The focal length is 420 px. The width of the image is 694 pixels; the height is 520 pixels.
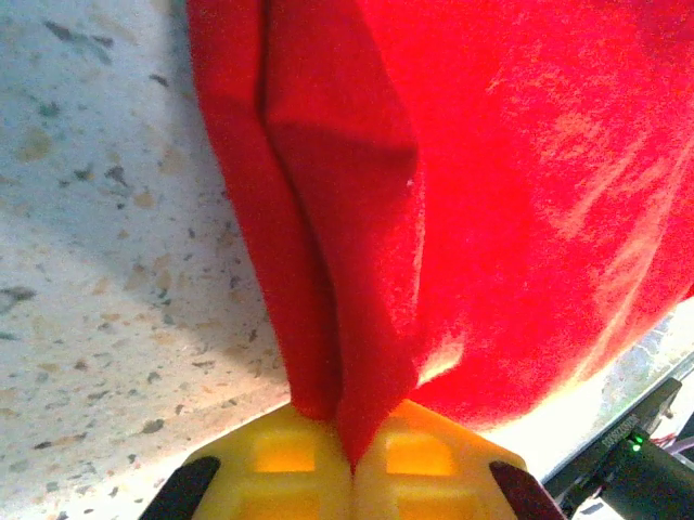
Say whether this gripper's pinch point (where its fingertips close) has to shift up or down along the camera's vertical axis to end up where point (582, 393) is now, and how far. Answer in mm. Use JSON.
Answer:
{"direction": "down", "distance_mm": 41}

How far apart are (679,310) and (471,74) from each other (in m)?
0.285

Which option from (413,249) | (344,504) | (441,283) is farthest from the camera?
(441,283)

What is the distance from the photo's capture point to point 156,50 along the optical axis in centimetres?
5.3

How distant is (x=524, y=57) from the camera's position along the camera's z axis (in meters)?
0.083

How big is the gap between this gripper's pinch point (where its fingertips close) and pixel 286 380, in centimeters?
1.6

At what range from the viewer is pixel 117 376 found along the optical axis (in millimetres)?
71

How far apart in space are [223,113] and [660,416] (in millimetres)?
477

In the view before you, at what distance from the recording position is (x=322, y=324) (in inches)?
2.96

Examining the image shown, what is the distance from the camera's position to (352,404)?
0.079 meters

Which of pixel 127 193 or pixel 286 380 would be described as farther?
pixel 286 380

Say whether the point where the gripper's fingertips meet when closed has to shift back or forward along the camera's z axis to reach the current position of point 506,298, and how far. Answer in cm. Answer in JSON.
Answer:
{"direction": "forward", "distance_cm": 1.9}

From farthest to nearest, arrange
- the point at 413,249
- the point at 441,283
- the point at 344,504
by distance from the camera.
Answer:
1. the point at 441,283
2. the point at 413,249
3. the point at 344,504

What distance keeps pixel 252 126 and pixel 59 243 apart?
3.1 centimetres

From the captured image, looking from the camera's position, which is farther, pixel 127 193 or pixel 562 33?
pixel 562 33

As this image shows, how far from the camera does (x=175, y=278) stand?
0.069m

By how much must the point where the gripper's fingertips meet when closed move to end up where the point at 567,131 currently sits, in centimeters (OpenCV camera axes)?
(5.0, -6.4, 0.4)

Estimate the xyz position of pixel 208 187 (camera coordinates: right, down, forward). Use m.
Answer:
(-0.021, -0.011, 0.065)

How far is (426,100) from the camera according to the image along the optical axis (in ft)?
0.247

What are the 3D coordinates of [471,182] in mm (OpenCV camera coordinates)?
(26, -16, 90)

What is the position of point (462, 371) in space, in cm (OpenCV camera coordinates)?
(3.2, 3.1, 11.6)

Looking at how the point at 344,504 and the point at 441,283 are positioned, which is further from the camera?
the point at 441,283

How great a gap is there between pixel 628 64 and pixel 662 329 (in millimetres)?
239

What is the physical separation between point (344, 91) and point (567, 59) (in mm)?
57

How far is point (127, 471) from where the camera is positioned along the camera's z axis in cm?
8.1

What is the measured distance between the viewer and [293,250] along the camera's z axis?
69 mm

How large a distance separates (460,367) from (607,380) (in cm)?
19.4
